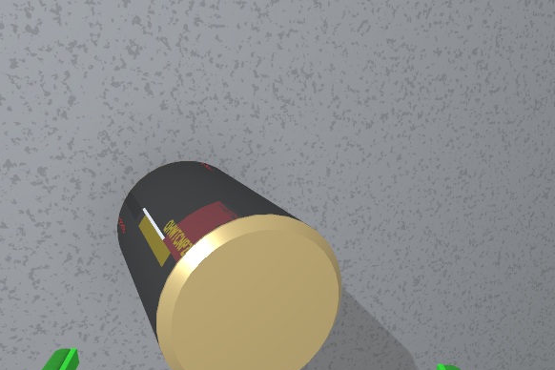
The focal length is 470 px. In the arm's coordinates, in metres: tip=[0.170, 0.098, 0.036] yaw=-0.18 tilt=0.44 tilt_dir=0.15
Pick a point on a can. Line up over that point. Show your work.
Can: pixel (227, 278)
Where the gripper would land: (226, 320)
Error right in the picture ≈ 0.000 m
Error up in the picture ≈ 0.016 m
Picture right, in the arm's axes = (cos(yaw), sin(yaw)) = (cos(-0.18), sin(-0.18)) = (0.984, -0.179)
Picture up, in the arm's axes = (-sin(yaw), cos(yaw)) = (0.179, 0.984)
Move = error right * picture right + error up * picture up = 0.000 * (0.984, -0.179) + 0.016 * (0.179, 0.984) = (0.003, 0.016) m
New position = tip + move = (0.170, 0.098) + (0.003, 0.016) = (0.173, 0.114) m
Length of the move = sqrt(0.003^2 + 0.016^2) = 0.016 m
Lined up to begin with (within 0.02 m)? 0.016 < 0.02, so yes
